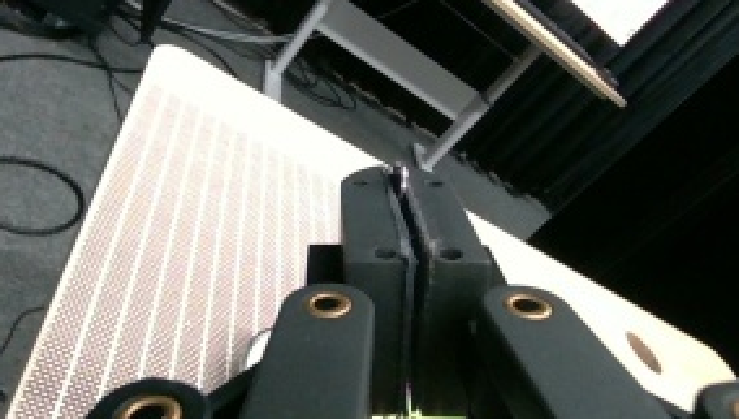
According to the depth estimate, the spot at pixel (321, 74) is 242.3 cm from the camera.
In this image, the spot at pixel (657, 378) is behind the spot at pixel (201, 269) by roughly 29.8 cm.
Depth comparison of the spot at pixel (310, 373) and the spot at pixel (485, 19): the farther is the spot at pixel (485, 19).
